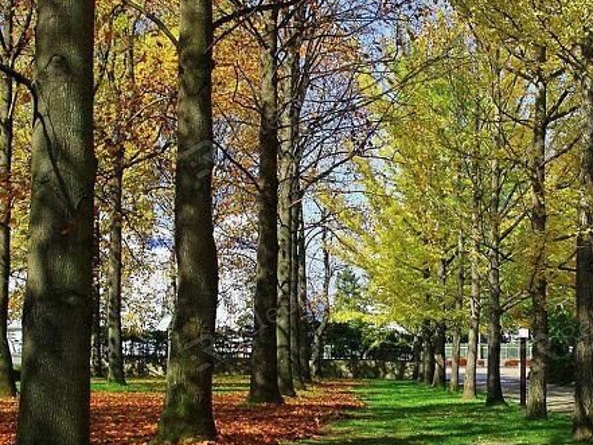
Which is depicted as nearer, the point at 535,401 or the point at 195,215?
the point at 195,215

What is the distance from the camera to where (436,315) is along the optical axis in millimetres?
26984

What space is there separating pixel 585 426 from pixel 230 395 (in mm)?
10341

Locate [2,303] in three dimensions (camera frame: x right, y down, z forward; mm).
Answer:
(-5978, 1685, 18680)

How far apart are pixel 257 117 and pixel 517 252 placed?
827cm

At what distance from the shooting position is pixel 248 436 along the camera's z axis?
1207 centimetres

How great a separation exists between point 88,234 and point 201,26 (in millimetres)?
5433

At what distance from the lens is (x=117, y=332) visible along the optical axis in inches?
1052

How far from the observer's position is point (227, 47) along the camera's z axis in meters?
22.7

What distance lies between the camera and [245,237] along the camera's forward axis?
32541 millimetres

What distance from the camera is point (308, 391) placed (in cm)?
2558

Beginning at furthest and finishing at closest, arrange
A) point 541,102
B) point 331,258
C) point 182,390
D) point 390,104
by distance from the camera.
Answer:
point 331,258, point 390,104, point 541,102, point 182,390

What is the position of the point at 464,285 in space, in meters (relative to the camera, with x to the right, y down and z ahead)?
(5.49, 2.07, 27.35)

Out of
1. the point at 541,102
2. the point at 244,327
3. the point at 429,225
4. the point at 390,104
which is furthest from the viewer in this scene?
the point at 244,327

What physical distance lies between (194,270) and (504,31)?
5518mm

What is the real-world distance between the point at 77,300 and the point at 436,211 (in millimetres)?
17005

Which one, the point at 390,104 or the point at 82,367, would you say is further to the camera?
the point at 390,104

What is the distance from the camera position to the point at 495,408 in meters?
19.4

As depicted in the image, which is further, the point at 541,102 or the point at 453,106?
the point at 453,106

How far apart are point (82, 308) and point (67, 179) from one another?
96 centimetres

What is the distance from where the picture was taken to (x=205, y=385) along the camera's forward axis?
35.9 feet

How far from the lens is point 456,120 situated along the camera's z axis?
21717 millimetres

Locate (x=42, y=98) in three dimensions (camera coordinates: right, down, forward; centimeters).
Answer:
(-185, -91, 673)
